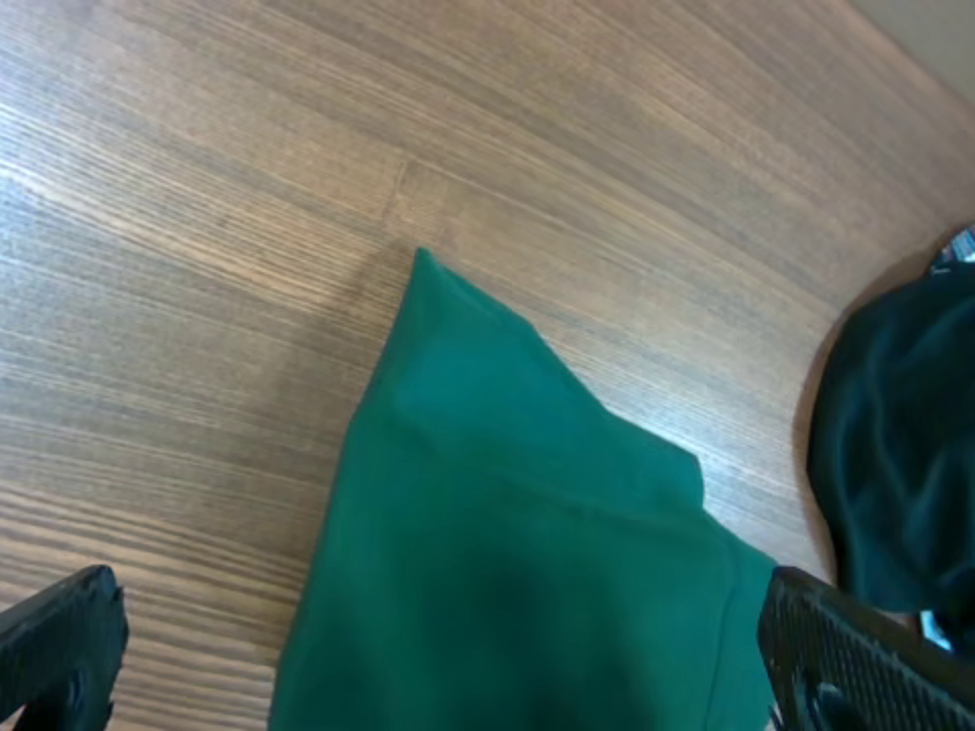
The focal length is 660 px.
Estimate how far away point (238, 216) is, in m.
0.33
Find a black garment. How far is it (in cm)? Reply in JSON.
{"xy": [955, 417], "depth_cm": 45.6}
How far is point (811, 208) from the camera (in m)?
0.49
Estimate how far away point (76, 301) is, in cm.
29.7
